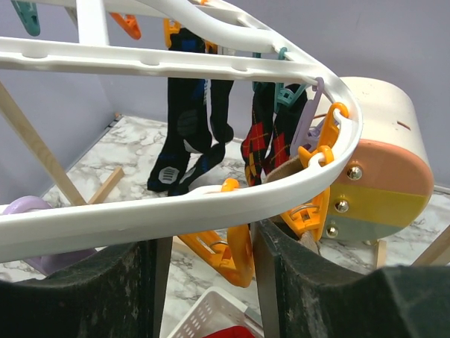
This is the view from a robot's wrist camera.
[request] Report fingertip-to-orange clip at [238, 254] range.
[reply] about 28 mm
